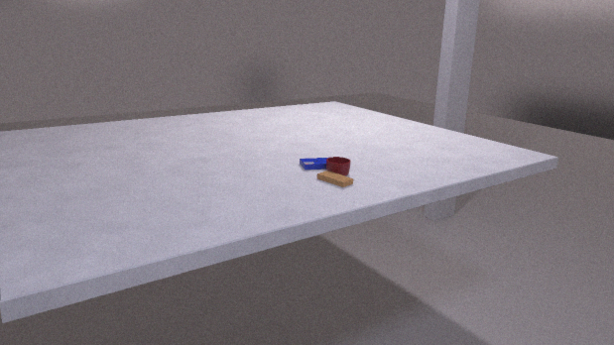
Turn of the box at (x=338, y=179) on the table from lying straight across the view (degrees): 43°
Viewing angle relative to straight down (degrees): 72°
